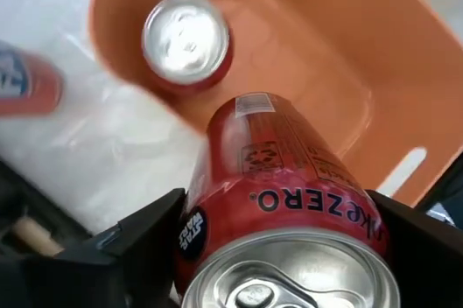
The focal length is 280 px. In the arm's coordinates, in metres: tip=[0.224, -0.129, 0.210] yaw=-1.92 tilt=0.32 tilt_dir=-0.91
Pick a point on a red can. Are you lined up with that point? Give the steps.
Red can: pixel (284, 190)
Where the gripper would land: (264, 202)
Offset right in the image ~ -0.005 m (measured in the arm's xy plane; from this camera angle, the point appears right of the landing spot)
Offset up in the image ~ 0.014 m
Image right, in the arm's axes = (cos(yaw), sin(yaw)) = (cos(-1.92), sin(-1.92)) = (-0.342, -0.940)
Image up, in the arm's axes = (-sin(yaw), cos(yaw)) = (0.940, -0.342)
Move = offset right * image right + offset up * image up = -0.005 * (-0.342, -0.940) + 0.014 * (0.940, -0.342) = (0.015, 0.000) m
Goal = tip + move = (0.224, -0.129) + (0.015, 0.000) = (0.239, -0.129) m
Distance to move = sqrt(0.015**2 + 0.000**2) = 0.015 m
Lined up (within 0.02 m)? 0.015 < 0.02, so yes
